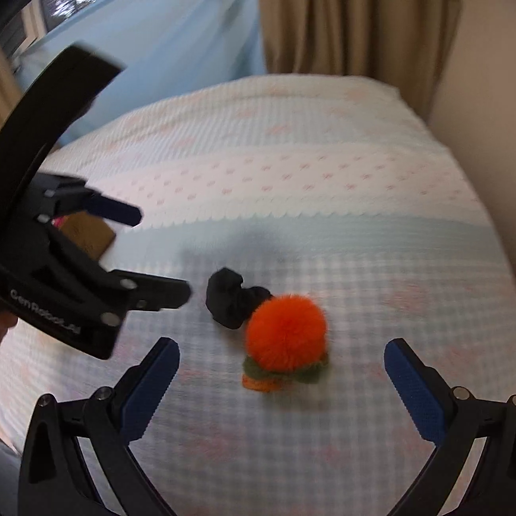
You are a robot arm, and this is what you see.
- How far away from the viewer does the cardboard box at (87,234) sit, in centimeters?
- I'd estimate 27.7 centimeters.
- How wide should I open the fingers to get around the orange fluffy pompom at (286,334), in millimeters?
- Just about 65 millimeters.
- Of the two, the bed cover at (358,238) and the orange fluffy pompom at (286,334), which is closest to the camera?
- Pretty sure it's the orange fluffy pompom.
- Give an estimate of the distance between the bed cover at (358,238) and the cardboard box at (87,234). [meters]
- About 0.381 meters apart.
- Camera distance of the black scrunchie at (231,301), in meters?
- About 0.224 meters from the camera.
